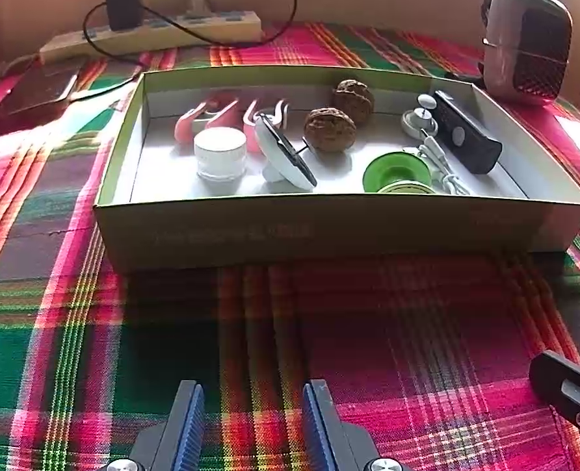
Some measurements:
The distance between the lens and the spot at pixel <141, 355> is 12.9 cm.
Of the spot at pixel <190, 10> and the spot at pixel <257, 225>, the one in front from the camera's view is the spot at pixel <257, 225>.
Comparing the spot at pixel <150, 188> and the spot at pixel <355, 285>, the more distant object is the spot at pixel <150, 188>.
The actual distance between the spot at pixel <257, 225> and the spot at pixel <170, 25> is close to 35.7 cm.
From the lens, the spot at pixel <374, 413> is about 12.1 cm away.
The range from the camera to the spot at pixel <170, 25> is 39.0 cm.
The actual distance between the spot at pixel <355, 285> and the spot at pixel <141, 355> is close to 8.8 cm.
